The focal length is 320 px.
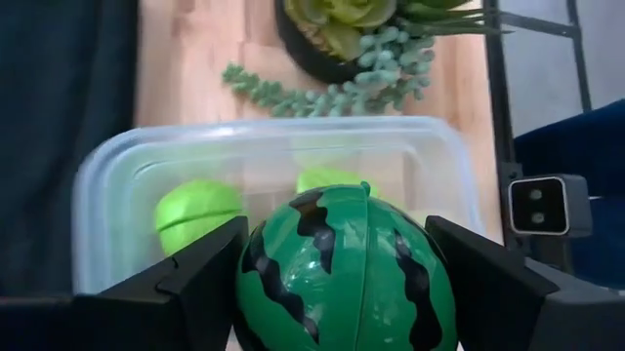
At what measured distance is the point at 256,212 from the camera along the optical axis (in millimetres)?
214

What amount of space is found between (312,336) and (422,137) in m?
0.126

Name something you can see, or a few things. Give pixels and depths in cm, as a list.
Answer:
- tupperware (107, 185): 11.6 cm
- toy melon (344, 268): 7.1 cm

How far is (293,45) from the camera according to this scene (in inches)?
7.91

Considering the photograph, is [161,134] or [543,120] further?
[543,120]

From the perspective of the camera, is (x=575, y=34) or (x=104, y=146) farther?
(x=575, y=34)

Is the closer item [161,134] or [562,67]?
[161,134]

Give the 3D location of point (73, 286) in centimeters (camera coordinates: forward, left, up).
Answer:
(16.3, 12.6, -5.6)

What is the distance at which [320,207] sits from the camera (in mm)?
81

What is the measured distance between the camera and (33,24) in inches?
7.12

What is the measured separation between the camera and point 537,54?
1.582 metres

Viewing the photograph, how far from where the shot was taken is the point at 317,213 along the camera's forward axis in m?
0.080

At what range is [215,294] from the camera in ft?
0.257

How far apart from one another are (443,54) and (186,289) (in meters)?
0.293

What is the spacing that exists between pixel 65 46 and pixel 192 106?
0.249 feet

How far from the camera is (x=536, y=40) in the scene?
5.229 ft

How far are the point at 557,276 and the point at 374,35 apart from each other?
156mm

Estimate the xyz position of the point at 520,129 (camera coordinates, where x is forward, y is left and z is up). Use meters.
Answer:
(1.469, -0.966, 0.230)
